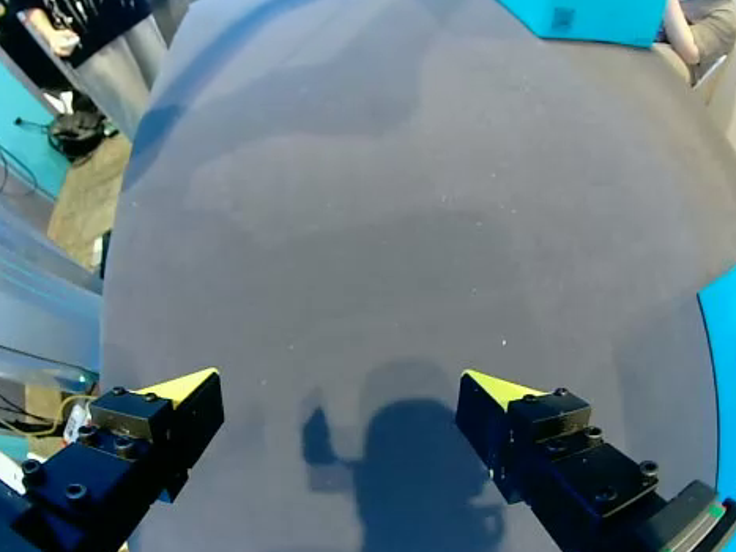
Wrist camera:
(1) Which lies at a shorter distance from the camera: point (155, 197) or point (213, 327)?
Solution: Point (213, 327).
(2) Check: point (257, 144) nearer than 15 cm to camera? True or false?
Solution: False.
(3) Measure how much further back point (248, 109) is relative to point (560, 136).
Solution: 6.7 cm.
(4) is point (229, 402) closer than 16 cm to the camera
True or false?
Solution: False.
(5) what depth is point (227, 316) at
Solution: 27.4 cm.
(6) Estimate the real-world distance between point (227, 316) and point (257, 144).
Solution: 19.5 cm.
